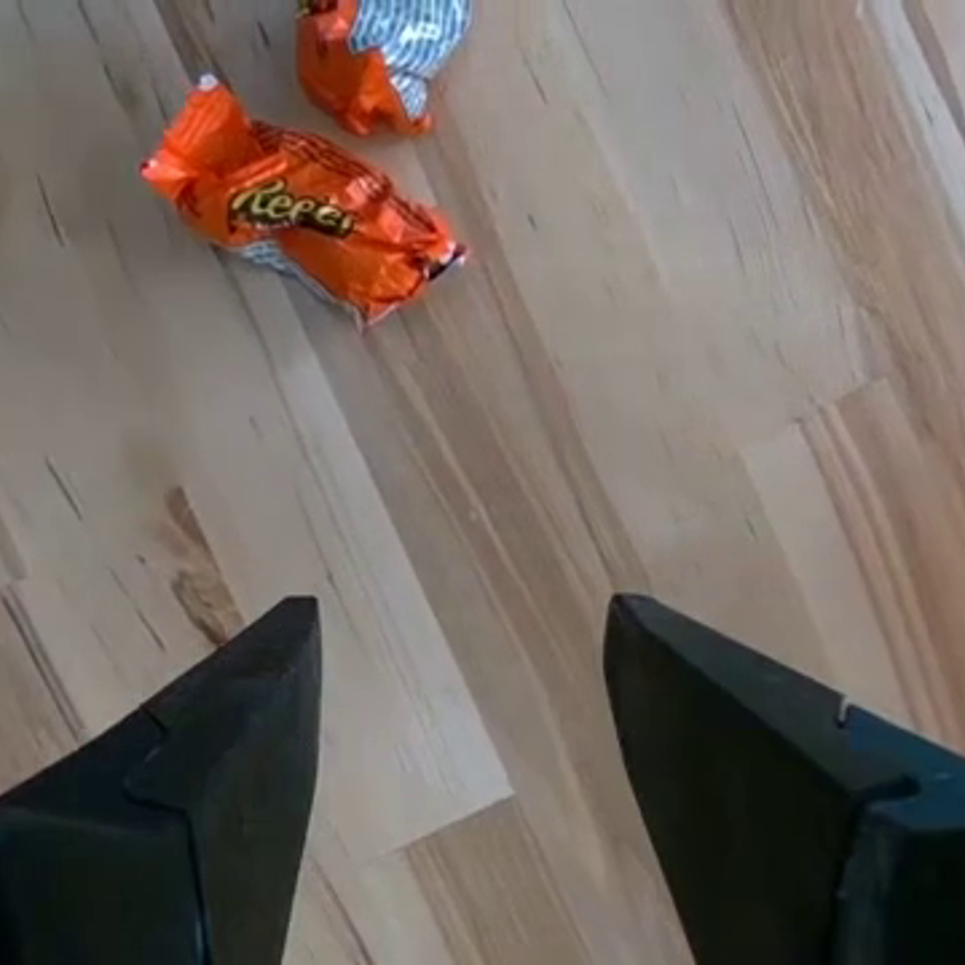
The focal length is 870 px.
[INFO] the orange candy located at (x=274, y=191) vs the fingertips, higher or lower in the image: higher
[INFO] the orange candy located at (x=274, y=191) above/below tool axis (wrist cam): up by 5 centimetres
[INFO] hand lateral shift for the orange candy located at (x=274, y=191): left by 4 centimetres
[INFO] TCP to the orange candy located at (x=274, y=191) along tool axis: 11 centimetres
